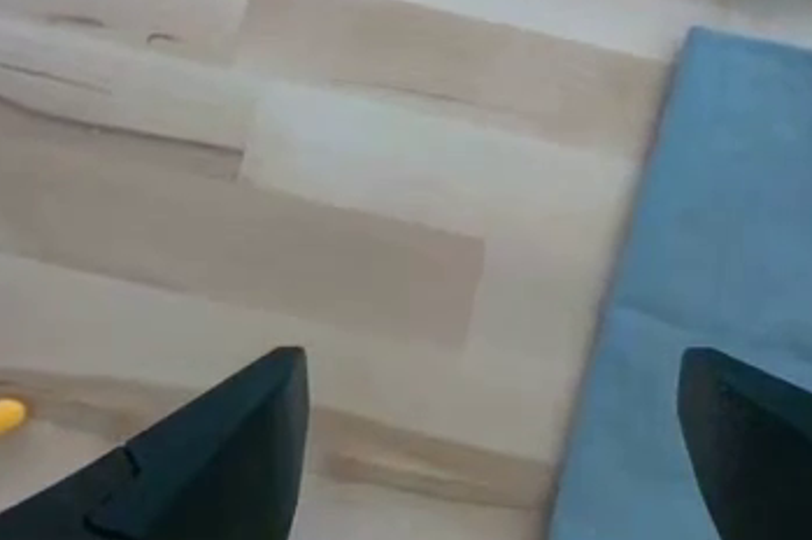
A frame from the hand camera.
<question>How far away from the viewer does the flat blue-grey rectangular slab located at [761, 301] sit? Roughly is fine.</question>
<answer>28 centimetres</answer>
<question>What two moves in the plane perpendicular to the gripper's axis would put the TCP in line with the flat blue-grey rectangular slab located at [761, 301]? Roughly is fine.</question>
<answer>11 centimetres right, 6 centimetres down</answer>
